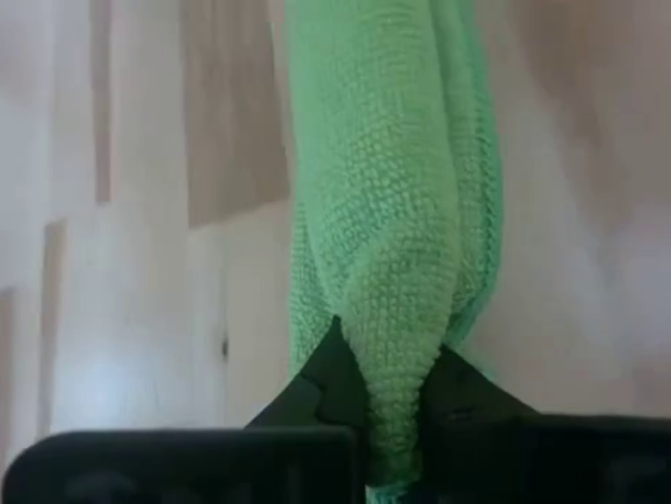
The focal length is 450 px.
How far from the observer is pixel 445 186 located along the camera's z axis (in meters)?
0.099

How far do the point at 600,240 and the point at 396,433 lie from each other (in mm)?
82

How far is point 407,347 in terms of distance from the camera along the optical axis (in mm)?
82

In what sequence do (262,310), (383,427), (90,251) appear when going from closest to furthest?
1. (383,427)
2. (262,310)
3. (90,251)

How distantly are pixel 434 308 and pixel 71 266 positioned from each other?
0.171 meters

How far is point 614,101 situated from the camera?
0.127 meters

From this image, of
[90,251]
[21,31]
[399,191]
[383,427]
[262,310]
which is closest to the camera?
[383,427]

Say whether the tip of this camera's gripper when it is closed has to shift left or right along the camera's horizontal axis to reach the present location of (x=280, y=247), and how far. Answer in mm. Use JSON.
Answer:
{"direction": "left", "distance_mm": 25}

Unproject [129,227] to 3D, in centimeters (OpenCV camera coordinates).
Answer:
(-8.7, -1.0, 18.5)

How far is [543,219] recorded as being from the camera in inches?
5.01

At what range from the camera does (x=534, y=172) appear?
13.1cm

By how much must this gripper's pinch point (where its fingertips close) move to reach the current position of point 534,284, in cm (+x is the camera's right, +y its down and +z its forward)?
(4.8, -1.0, 1.5)

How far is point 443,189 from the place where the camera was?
0.099 metres

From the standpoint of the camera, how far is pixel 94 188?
19.8 cm

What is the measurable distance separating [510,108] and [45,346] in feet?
0.671

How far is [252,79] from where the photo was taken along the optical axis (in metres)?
0.177

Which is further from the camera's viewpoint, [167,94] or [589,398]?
[167,94]

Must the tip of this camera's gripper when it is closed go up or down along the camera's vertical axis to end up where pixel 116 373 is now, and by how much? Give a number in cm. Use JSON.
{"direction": "down", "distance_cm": 2.8}

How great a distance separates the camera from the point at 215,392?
15.4 cm

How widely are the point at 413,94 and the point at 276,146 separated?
0.073m

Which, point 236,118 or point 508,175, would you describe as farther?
point 236,118

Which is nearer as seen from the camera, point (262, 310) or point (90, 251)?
point (262, 310)

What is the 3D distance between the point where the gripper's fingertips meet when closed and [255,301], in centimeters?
5.8

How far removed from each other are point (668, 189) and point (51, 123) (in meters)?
0.254

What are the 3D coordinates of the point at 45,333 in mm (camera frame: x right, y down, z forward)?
(-127, 36, 191)

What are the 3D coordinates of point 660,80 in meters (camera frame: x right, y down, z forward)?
(0.087, -0.046, 0.124)

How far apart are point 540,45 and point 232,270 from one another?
12.3cm
